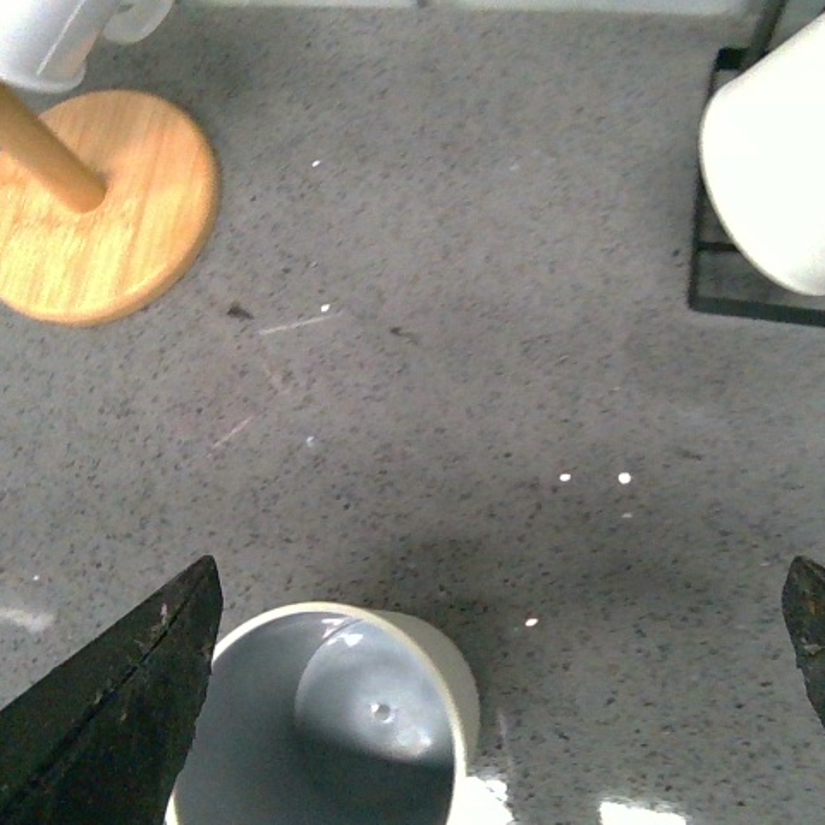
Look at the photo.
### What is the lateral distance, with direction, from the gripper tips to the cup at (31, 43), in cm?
13.9 cm to the left.

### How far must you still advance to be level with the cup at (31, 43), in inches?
6.9 in.

